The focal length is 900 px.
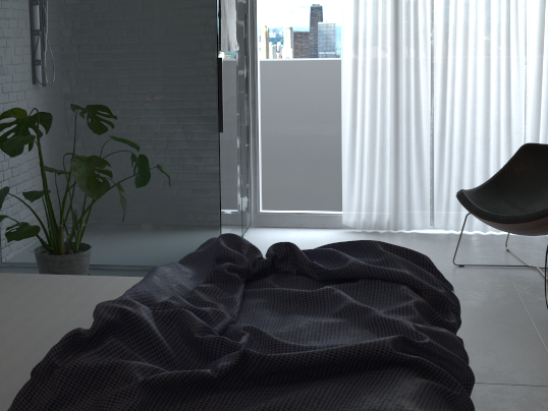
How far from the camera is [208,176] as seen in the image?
208 inches

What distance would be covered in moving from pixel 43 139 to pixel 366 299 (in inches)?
117

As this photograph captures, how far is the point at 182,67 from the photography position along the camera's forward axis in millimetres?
5177

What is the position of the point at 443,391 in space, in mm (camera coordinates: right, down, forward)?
(448, 489, 2474)

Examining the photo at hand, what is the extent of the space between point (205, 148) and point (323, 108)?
1403 mm

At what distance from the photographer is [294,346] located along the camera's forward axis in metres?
2.63

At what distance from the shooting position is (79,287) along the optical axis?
3.56 m

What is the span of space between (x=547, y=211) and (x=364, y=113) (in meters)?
1.68

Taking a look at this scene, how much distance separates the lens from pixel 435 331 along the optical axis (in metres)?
2.77

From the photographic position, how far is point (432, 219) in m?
6.33

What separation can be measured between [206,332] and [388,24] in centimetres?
393

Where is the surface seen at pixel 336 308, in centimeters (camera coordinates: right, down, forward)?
(20, 33, 292)

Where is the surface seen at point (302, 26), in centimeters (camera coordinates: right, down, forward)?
(20, -126, 629)

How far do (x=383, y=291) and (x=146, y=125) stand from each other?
2.61m

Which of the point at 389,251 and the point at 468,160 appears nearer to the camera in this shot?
the point at 389,251

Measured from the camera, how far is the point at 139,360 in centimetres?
247

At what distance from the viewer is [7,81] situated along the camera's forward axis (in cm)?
532

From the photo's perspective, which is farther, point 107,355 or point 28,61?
point 28,61

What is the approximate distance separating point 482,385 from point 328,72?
10.2 ft

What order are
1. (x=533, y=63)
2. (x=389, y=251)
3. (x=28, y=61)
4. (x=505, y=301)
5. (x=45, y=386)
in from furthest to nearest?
(x=533, y=63)
(x=28, y=61)
(x=505, y=301)
(x=389, y=251)
(x=45, y=386)

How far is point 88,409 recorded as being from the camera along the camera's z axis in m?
2.34

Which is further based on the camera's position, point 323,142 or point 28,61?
point 323,142

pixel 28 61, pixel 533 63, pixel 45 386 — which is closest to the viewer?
pixel 45 386
